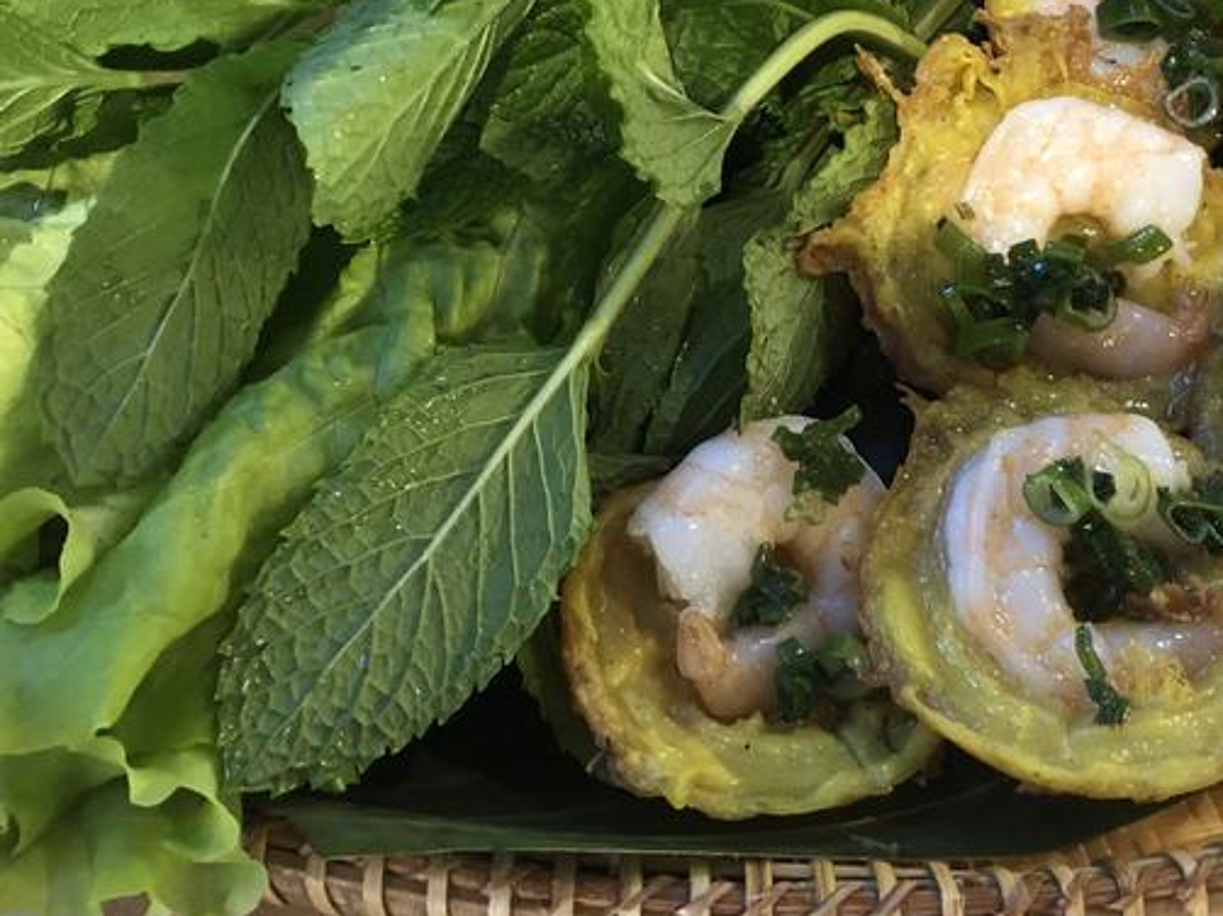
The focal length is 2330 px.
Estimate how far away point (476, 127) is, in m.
0.302
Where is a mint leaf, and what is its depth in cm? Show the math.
Position in the image: (171, 274)
Endpoints: (79, 483), (274, 45)
Size in the image = √((274 − 79)² + (483 − 45)²) = 479 px
Real size ≈ 5.7 cm
Distance = focal length × real size ÷ size in the image = 2330 × 5.7 ÷ 479 = 27.7 cm
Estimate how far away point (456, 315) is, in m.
0.298
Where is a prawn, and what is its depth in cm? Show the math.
Position in the image: (724, 554)
Endpoints: (736, 717), (758, 422)
Size in the image = √((758 − 736)² + (717 − 422)²) = 296 px
Real size ≈ 3.6 cm
Distance = focal length × real size ÷ size in the image = 2330 × 3.6 ÷ 296 = 28.3 cm
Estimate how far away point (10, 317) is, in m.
0.278
